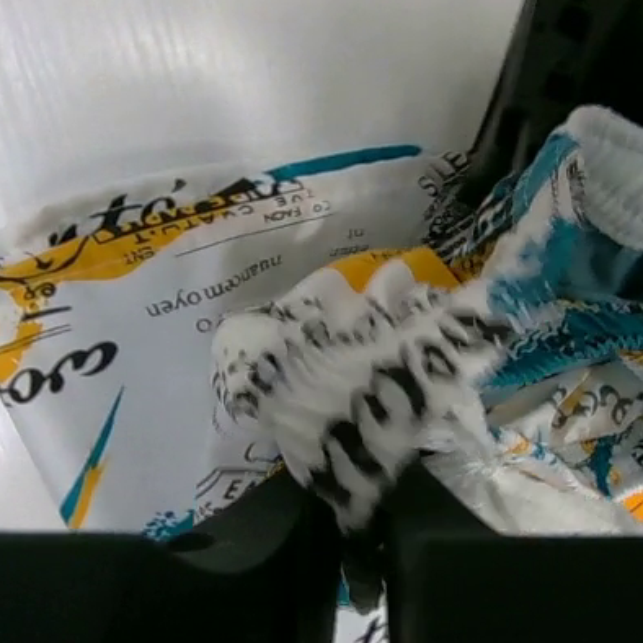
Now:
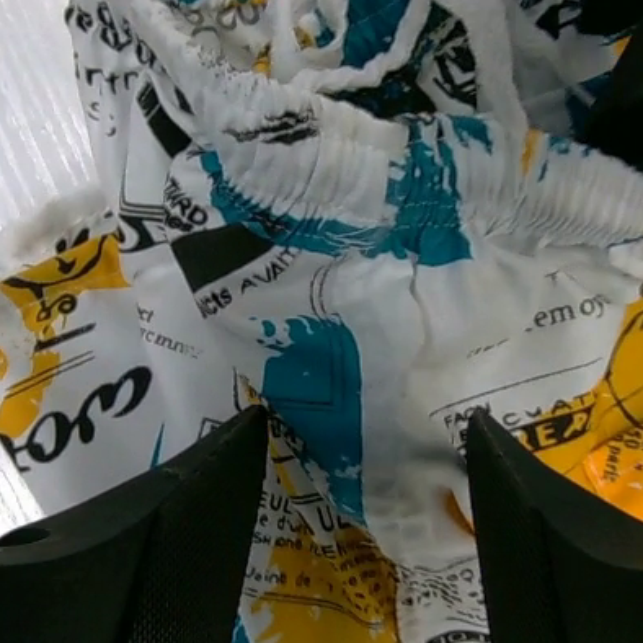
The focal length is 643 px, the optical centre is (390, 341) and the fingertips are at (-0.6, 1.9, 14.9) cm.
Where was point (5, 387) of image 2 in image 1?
out of view
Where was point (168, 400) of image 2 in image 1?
[131, 369]
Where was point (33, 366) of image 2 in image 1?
[17, 333]
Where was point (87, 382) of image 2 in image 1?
[61, 348]
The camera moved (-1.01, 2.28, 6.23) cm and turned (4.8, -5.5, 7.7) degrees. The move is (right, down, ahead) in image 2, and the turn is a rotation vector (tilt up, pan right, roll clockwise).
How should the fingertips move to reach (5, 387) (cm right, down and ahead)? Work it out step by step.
In image 1: out of view, so can't triangulate
Estimated depth ≈ 14.6 cm
Right of the camera = (x - centre x) * depth / focal length = (5 - 390) * 14.6 / 643 = -8.7 cm
Down from the camera = (y - centre y) * depth / focal length = (387 - 341) * 14.6 / 643 = 1.0 cm
Offset = (right, down, depth) - fingertips = (-8.7, 1.0, 14.6) - (-0.6, 1.9, 14.9) = (-8.1, -0.9, -0.3) cm
Would closing now pinch that exact spot? no
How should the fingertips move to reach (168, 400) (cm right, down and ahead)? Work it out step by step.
In image 1: (131, 369)
Lens distortion: small
Corrected for the turn = (131, 369) rotated by (-4.8, 5.5, -7.7) degrees = (208, 451)
Shift in y = 451 - 400 = 51 px
Pixels from centre = 451 - 341 = 110 px
Depth = (focal length * move down - pixels from centre * move ahead) / shift = (643 * 2.28 - 110 * 6.23) / 51 = (1466.04 - 685.3) / 51 = 780.74 / 51 = 15.3 cm
Right of the camera = (x - centre x) * depth / focal length = (168 - 390) * 15.3 / 643 = -5.3 cm
Down from the camera = (y - centre y) * depth / focal length = (400 - 341) * 15.3 / 643 = 1.4 cm
Offset = (right, down, depth) - fingertips = (-5.3, 1.4, 15.3) - (-0.6, 1.9, 14.9) = (-4.7, -0.5, 0.4) cm
Would closing now pinch that exact spot? maybe
